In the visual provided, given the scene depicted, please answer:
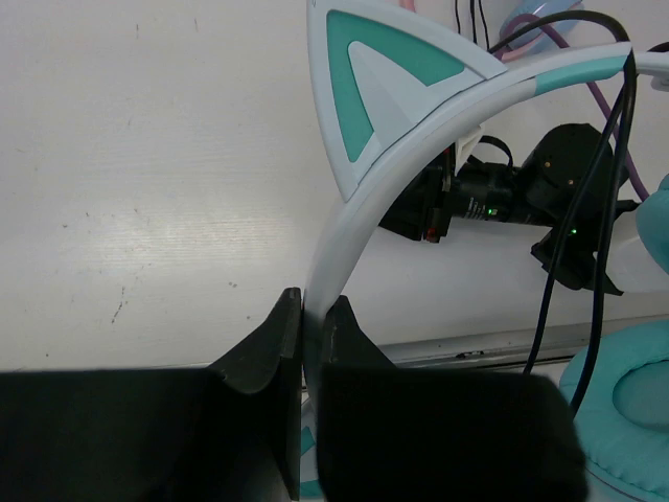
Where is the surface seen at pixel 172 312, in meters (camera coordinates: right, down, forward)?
(-0.177, 0.063, 0.449)

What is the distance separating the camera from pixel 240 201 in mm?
460

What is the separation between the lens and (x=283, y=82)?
0.468 metres

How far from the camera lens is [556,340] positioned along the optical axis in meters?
0.500

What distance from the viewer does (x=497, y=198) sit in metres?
0.387

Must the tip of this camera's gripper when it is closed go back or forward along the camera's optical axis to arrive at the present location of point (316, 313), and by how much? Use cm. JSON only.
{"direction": "back", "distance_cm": 2.2}

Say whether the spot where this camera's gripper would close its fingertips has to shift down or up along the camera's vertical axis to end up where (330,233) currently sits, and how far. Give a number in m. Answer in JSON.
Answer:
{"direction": "up", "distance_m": 0.023}

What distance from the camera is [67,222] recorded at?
0.438 metres

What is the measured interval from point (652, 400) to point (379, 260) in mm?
336

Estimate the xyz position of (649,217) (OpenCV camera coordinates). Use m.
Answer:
(0.114, -0.014, 0.147)

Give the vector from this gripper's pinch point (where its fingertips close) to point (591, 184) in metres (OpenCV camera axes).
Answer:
(0.201, -0.070, 0.159)

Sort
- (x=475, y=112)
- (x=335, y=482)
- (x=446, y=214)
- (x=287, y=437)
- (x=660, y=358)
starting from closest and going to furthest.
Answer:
(x=335, y=482) → (x=287, y=437) → (x=475, y=112) → (x=660, y=358) → (x=446, y=214)

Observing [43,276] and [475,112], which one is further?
[43,276]

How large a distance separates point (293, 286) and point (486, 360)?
248 millimetres

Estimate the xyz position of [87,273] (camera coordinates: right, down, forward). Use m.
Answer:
(-0.267, 0.020, 0.439)

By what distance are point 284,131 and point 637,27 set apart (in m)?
0.471

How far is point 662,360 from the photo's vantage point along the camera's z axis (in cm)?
15.6

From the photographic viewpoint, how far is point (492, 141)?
47.4 cm

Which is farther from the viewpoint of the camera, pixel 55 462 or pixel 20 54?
pixel 20 54

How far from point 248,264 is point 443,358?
0.253m

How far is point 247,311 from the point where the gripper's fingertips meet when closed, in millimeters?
325

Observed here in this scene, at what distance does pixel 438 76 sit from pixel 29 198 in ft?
1.586

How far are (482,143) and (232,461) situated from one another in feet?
1.658

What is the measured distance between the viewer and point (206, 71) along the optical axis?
0.459 metres

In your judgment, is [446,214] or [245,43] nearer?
[446,214]

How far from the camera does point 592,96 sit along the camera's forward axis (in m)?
0.512

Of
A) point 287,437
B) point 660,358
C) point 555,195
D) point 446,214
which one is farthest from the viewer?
point 446,214
